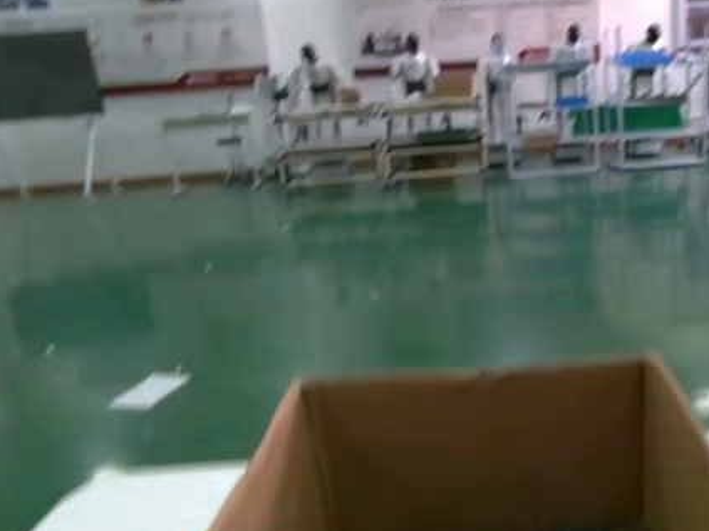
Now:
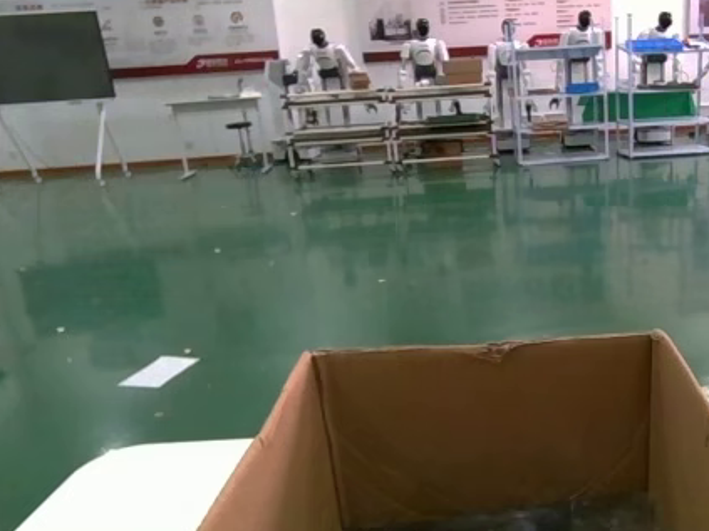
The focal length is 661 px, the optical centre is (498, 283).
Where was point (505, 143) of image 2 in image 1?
[496, 156]
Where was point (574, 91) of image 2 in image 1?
[563, 104]
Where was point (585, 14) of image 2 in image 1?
[574, 28]
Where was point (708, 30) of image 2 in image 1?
[695, 43]
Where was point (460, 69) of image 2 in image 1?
[450, 83]
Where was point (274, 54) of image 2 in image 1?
[264, 70]
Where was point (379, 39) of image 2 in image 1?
[369, 54]
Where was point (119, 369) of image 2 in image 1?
[109, 388]
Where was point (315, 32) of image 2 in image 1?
[306, 48]
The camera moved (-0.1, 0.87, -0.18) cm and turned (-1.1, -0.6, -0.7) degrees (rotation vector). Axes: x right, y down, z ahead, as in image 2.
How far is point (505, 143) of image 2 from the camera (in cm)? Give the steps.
Match in image 1: (496, 156)
Lens distortion: small
Without the rotation = (496, 156) rotated by (1.1, 0.6, 0.7) degrees = (505, 143)
Disparity in x = 505 − 505 = 0 px, too small to triangulate
Depth ≈ 679.6 cm
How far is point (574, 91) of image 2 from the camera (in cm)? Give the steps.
Match in image 1: (563, 104)
Lens distortion: small
Without the rotation = (563, 104) rotated by (1.1, 0.6, 0.7) degrees = (573, 91)
Disparity in x = 573 − 574 = -1 px, too small to triangulate
Depth ≈ 639.3 cm
